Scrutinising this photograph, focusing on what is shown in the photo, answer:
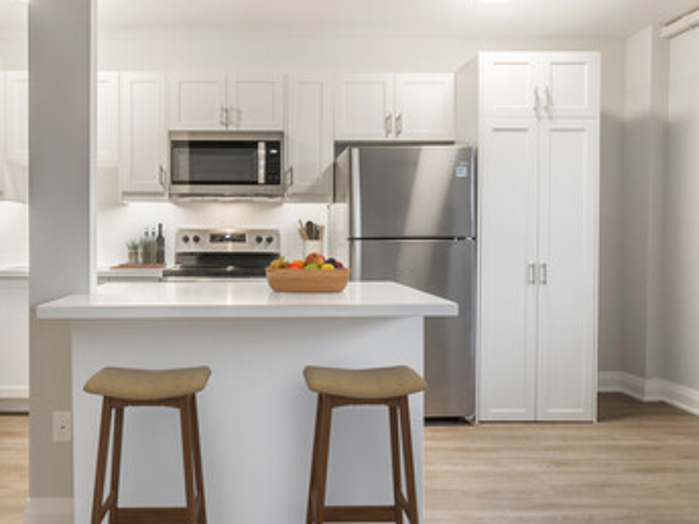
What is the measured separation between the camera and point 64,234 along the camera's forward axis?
8.20ft

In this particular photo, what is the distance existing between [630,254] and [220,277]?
3069mm

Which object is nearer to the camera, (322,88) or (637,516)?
(637,516)

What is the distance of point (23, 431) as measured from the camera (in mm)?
3772

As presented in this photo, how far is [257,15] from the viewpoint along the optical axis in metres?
4.47

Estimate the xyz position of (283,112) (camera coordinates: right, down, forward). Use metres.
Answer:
(-0.48, -1.08, 4.67)

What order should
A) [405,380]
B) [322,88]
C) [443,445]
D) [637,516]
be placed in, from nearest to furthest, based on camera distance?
[405,380]
[637,516]
[443,445]
[322,88]

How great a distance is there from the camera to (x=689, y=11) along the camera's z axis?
4.72 meters

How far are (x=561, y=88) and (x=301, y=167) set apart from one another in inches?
70.4

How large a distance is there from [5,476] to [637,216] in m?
4.56

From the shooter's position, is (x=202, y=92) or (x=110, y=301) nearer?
(x=110, y=301)

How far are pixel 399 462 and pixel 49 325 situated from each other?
143 cm

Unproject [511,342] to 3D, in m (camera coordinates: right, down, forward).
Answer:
(1.02, 0.51, 4.47)

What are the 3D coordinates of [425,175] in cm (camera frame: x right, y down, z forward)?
(47, -56, 431)

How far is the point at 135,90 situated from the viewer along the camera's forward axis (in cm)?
451

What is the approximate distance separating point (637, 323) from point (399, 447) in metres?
3.41

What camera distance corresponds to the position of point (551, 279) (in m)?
4.50

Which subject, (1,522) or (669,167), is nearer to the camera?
(1,522)

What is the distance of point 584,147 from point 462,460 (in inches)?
85.7

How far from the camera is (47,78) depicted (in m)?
2.47

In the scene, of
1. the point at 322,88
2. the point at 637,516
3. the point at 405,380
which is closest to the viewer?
the point at 405,380

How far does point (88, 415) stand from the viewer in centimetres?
234

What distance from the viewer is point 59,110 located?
8.14ft
